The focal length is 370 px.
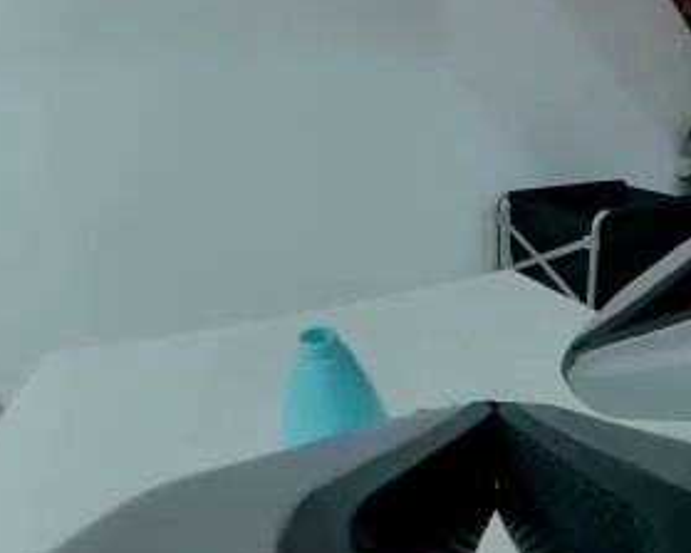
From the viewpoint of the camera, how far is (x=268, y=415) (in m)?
0.388

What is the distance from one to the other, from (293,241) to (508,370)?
36.20 inches

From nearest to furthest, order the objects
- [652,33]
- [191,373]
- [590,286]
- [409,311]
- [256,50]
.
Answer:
[191,373] → [409,311] → [590,286] → [256,50] → [652,33]

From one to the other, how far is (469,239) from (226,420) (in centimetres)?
113.4

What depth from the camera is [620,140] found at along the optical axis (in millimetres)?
1330

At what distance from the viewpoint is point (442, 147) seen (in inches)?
47.25

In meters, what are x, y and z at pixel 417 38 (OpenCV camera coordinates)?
(0.185, -0.773, 1.066)

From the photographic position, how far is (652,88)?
4.184 ft

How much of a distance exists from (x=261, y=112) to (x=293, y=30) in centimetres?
25.8

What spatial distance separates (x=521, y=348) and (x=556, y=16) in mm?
1447

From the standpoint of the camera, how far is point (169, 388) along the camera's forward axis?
446 millimetres

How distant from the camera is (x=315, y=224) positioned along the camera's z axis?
1.206 metres

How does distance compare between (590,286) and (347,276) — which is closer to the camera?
(590,286)

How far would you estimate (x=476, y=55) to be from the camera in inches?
43.85

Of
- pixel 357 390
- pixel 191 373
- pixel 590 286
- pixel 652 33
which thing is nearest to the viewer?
pixel 357 390

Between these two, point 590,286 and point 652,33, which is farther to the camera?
point 652,33

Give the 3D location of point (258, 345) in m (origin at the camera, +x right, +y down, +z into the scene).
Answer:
(-0.115, 0.091, 0.522)

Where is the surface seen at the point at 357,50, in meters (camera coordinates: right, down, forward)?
(-0.002, -0.685, 1.054)

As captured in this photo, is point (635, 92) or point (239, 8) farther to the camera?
point (635, 92)

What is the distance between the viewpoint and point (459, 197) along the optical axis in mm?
1268

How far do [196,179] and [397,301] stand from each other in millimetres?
778

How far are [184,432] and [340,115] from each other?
98.3cm

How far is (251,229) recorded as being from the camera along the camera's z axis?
1172mm
